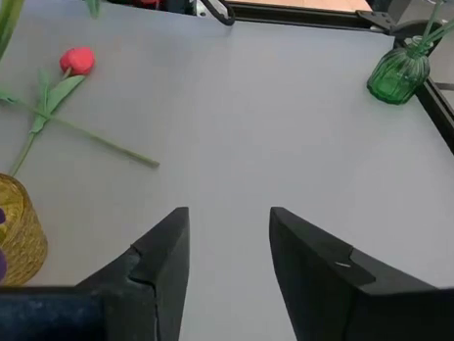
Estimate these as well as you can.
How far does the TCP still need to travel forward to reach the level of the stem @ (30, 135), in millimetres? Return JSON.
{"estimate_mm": 235}

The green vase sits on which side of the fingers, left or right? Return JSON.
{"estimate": "right"}

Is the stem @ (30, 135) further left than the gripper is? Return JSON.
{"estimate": true}

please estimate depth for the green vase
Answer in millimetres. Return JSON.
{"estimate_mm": 422}

